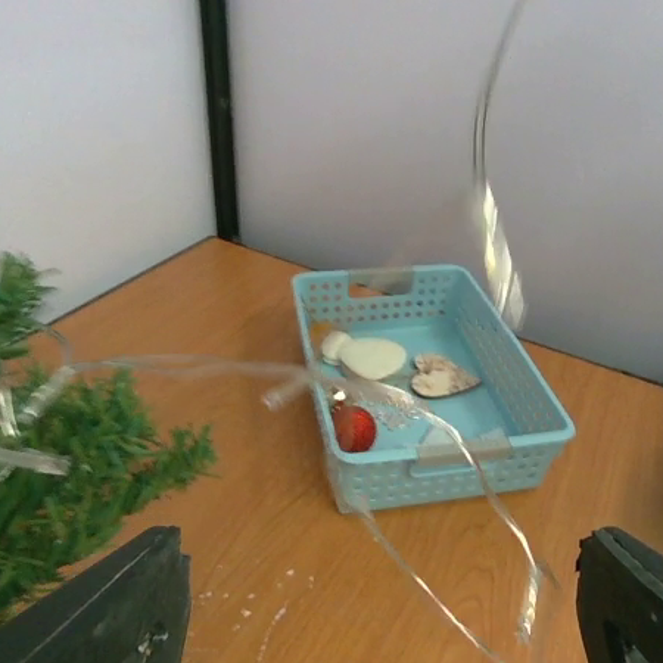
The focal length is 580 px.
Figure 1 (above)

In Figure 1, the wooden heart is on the right.
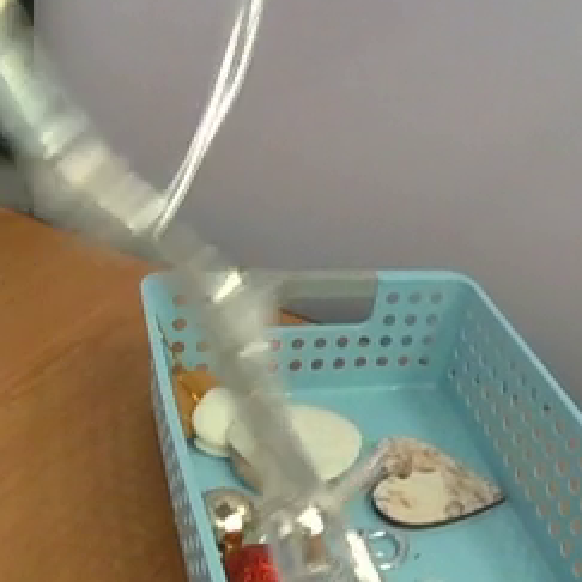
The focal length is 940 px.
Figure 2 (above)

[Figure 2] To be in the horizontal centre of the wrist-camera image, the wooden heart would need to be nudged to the left.
